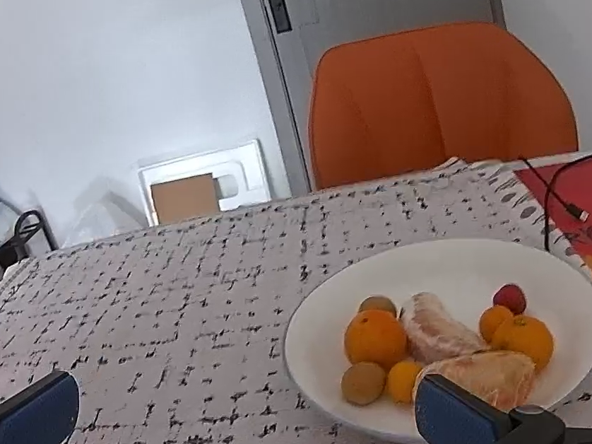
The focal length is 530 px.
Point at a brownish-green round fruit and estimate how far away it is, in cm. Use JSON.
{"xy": [364, 383], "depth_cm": 29.7}
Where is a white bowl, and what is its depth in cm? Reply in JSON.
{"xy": [314, 350], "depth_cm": 33.4}
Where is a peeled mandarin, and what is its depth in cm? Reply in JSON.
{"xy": [484, 378], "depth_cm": 25.7}
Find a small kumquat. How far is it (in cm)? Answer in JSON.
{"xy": [403, 382], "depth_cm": 29.0}
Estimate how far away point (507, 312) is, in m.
0.310
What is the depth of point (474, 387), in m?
0.259
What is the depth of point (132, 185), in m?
1.993
